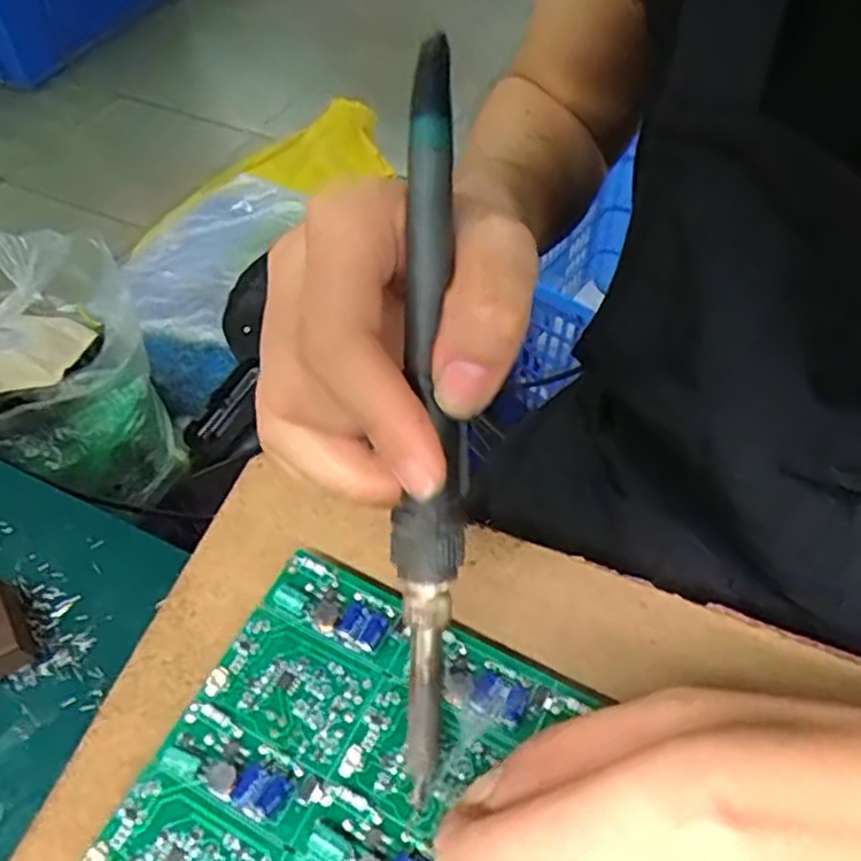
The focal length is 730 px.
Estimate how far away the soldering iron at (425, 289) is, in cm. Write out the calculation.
Edges: (430, 38), (425, 801)
Physical size across the line of sight ≈ 19.9 cm
Apparent size = √((430 − 425)² + (801 − 38)²) = 763 px
Distance from the camera = focal length × physical size ÷ apparent size = 730 × 19.9 ÷ 763 = 19.0 cm
